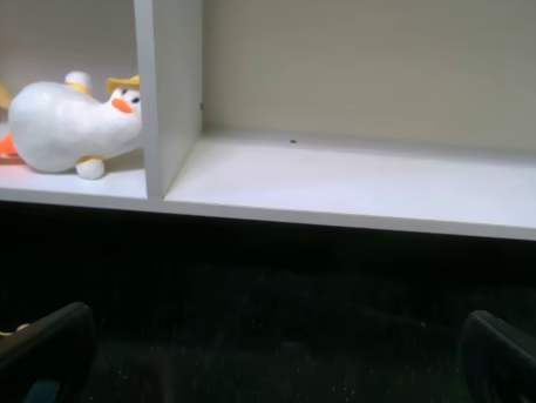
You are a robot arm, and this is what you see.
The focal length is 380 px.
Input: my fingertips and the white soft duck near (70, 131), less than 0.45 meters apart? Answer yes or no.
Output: Yes
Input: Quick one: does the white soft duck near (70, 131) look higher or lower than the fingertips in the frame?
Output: Higher
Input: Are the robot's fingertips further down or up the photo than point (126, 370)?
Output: Up
